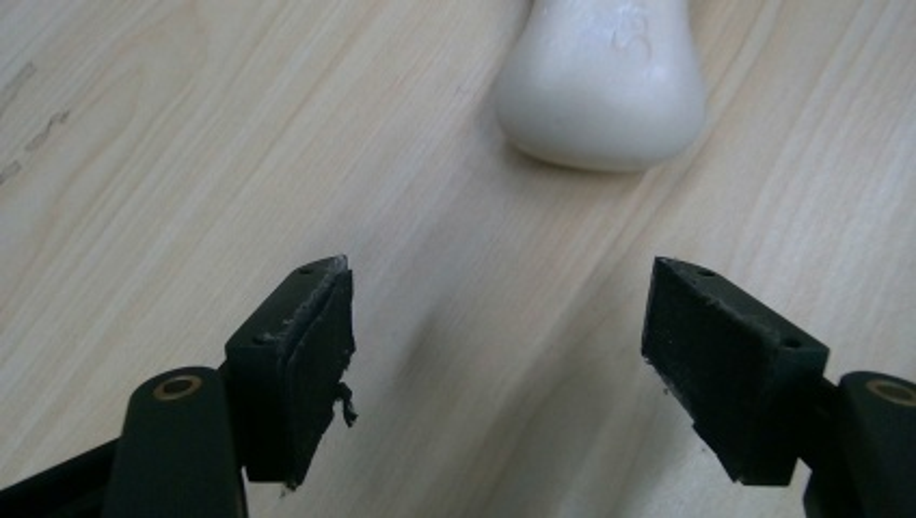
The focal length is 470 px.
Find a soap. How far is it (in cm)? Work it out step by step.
Position in the image: (601, 87)
Edge pixels: (493, 86), (705, 86)
Size in pixels = 705 - 493 = 212 px
Actual size ≈ 5.1 cm
Depth = focal length · actual size / size in pixels = 470 · 5.1 / 212 = 11.3 cm
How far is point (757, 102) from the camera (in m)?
0.131
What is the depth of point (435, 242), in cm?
13.3
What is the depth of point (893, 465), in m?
0.050
